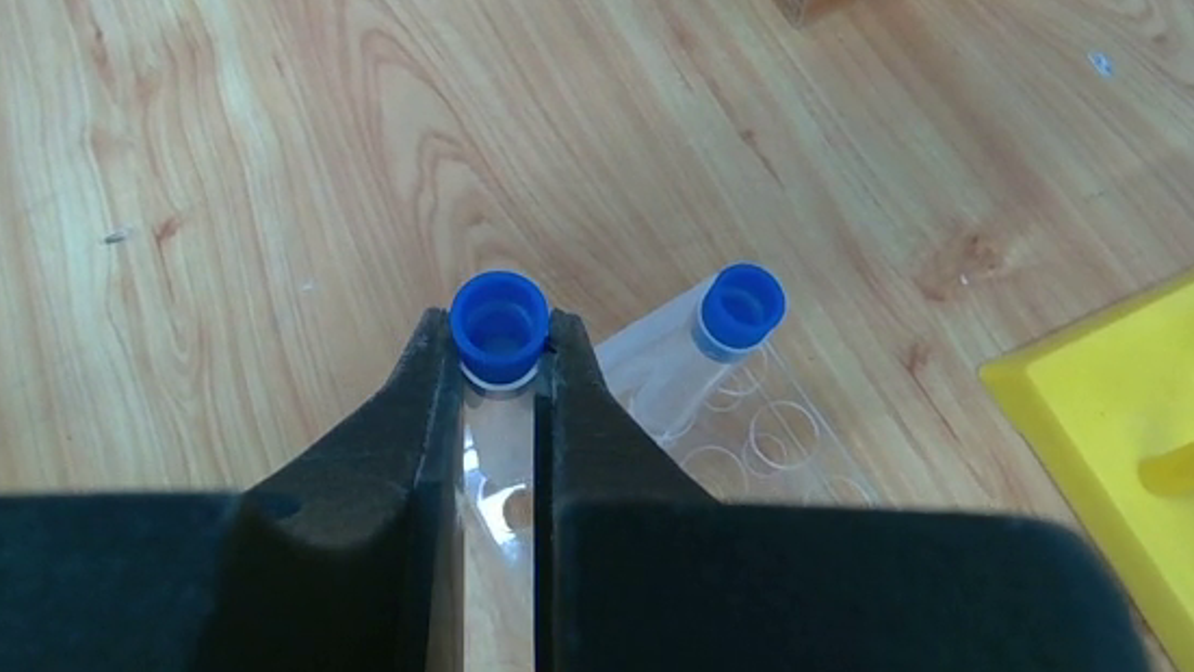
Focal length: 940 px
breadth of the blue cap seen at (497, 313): 1.3 cm.
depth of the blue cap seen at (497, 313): 12.6 cm.
